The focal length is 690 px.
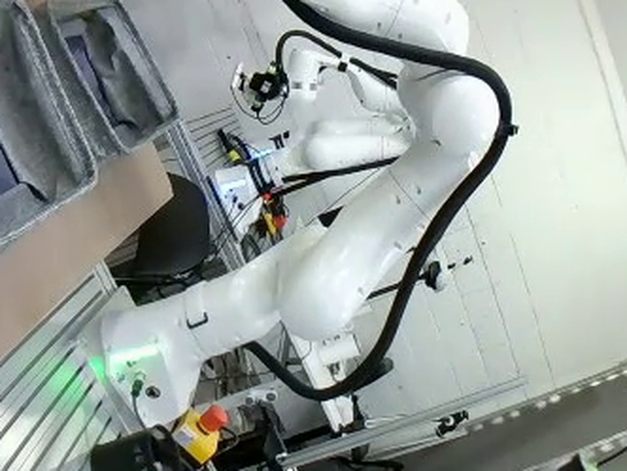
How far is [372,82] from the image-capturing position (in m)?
2.138

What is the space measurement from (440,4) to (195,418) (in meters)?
0.745

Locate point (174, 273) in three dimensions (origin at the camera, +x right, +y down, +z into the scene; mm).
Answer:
(-343, 90, 1669)

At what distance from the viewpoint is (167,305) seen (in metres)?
1.028

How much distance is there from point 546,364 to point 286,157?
8.666 ft

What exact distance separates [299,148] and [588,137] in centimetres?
218.8

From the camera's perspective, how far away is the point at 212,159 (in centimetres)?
227.8

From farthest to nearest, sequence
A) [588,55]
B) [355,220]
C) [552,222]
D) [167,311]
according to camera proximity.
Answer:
[552,222] → [588,55] → [167,311] → [355,220]

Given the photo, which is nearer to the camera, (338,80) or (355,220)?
(355,220)

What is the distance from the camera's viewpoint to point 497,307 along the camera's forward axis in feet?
12.971

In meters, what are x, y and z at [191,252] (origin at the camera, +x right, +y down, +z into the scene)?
(-0.305, 0.040, 1.701)

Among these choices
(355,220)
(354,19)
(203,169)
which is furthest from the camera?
(203,169)

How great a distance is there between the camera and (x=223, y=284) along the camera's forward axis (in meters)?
1.017

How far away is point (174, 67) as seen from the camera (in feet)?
11.971

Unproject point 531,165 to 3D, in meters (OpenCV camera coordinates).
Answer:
(1.213, -0.406, 3.689)

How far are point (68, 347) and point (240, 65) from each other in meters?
2.891

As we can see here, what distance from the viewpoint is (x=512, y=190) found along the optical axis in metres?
3.735

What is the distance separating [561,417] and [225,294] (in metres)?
3.560

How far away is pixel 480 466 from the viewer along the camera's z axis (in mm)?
3889

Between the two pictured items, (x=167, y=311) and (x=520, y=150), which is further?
(x=520, y=150)

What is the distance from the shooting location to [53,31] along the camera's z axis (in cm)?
74.3

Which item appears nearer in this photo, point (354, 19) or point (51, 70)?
point (51, 70)

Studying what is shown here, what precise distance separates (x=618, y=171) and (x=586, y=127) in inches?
12.86
